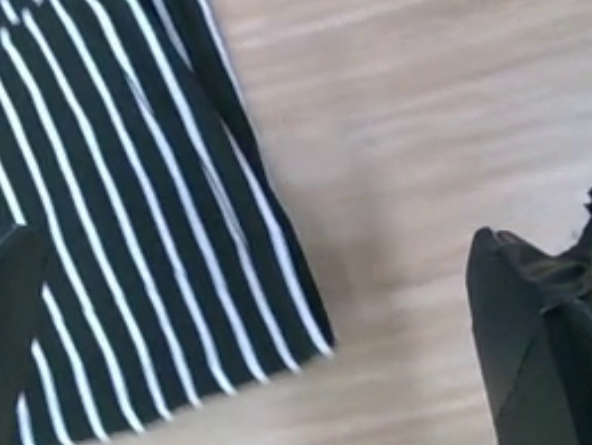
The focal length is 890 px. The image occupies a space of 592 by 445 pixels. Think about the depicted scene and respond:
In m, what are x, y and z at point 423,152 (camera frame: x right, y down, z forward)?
(0.034, -0.019, 0.240)

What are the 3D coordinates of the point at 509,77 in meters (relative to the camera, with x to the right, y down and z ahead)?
(0.057, -0.039, 0.237)

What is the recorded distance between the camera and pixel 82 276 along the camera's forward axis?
0.249 meters

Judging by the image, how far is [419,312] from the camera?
0.241m

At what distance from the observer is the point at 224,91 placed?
244 millimetres

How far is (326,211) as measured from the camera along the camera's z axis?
0.243 meters

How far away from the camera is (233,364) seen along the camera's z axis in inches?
9.59

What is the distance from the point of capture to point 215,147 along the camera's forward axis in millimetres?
242

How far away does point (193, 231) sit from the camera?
0.244 meters

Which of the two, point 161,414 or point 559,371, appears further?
point 161,414

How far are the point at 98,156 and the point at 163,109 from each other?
23 millimetres

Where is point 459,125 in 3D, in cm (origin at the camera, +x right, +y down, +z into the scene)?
(4.4, -2.6, 23.9)

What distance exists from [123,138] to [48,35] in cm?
3.7

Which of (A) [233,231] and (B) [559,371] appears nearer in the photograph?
(B) [559,371]

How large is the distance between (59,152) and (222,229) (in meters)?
0.052

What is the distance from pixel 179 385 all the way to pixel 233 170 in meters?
0.061

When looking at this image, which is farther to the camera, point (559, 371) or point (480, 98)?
point (480, 98)

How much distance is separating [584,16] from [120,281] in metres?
0.145

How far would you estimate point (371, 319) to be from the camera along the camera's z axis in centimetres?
24.2

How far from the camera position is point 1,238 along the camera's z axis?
0.135 metres

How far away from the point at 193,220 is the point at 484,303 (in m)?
0.112
